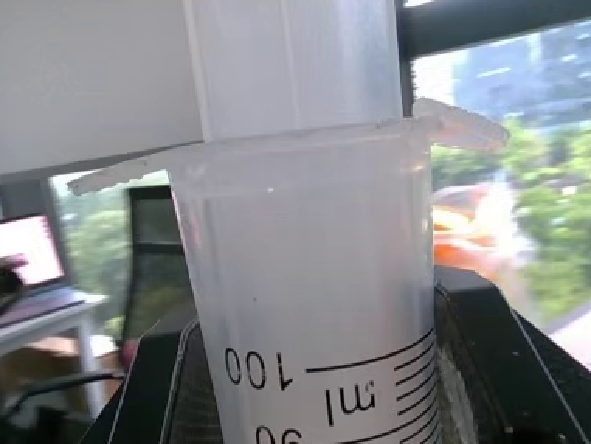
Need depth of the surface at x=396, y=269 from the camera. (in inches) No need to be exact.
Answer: Estimated at 3 inches.
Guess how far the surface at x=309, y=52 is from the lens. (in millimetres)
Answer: Around 77 millimetres.
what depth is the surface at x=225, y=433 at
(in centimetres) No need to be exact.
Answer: Somewhere near 8 centimetres.
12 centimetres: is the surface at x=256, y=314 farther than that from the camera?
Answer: No.
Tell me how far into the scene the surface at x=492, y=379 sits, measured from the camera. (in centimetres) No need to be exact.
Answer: Around 7 centimetres.
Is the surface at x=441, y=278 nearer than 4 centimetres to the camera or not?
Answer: No.
